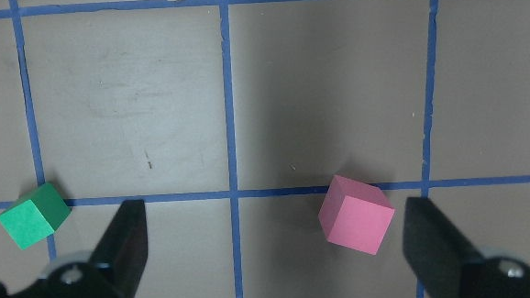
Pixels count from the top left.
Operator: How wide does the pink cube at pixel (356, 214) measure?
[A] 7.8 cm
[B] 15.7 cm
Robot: [A]
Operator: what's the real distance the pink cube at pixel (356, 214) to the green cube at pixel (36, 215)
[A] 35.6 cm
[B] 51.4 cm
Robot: [A]
